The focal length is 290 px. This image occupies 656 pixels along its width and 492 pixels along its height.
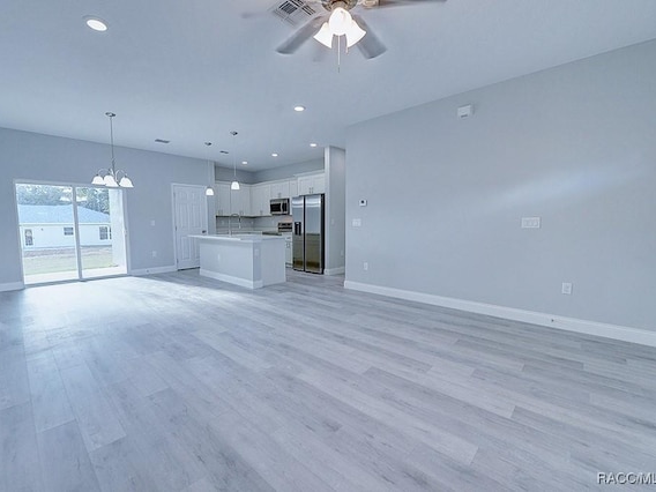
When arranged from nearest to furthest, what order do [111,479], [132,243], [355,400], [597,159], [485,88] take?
[111,479], [355,400], [597,159], [485,88], [132,243]

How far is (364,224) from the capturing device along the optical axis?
5058mm

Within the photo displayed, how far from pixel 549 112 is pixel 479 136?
69 cm

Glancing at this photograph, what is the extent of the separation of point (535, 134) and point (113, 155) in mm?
7354

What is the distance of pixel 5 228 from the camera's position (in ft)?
15.6

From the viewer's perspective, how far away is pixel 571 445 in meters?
1.63

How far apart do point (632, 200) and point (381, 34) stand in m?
2.90

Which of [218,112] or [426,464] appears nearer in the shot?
[426,464]

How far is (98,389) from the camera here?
1992 mm

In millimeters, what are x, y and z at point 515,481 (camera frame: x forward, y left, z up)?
(1385, -862, -1088)

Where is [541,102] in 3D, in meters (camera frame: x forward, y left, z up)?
(3.36, -2.36, 1.61)

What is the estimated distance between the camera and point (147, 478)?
1294 millimetres

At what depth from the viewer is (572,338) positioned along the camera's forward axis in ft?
10.1

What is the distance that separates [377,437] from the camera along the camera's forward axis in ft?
5.37

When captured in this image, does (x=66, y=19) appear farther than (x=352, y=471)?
Yes

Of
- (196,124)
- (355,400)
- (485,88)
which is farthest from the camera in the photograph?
(196,124)

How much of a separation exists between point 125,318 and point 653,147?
5.96m

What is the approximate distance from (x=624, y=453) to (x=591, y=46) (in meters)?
3.41

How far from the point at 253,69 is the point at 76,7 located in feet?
4.92

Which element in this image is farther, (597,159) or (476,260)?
(476,260)

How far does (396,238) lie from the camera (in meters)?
4.66

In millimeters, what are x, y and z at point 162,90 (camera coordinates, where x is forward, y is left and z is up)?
(3491, 2095, 1953)

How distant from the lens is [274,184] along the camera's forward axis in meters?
8.22
